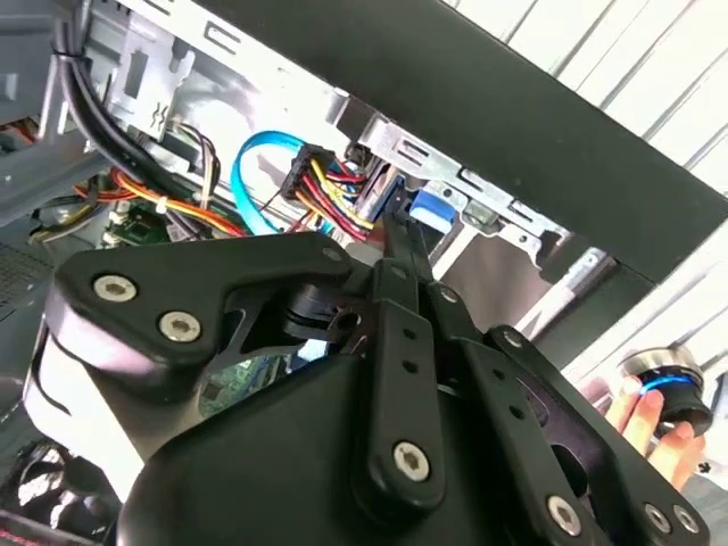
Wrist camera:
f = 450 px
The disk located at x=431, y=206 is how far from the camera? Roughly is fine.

about 0.17 metres

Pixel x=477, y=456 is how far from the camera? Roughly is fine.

about 0.08 metres

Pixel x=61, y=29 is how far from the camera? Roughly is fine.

about 0.17 metres

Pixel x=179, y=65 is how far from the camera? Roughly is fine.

about 0.25 metres

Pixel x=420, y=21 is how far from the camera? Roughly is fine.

about 0.13 metres

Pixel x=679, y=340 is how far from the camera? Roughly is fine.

about 0.38 metres

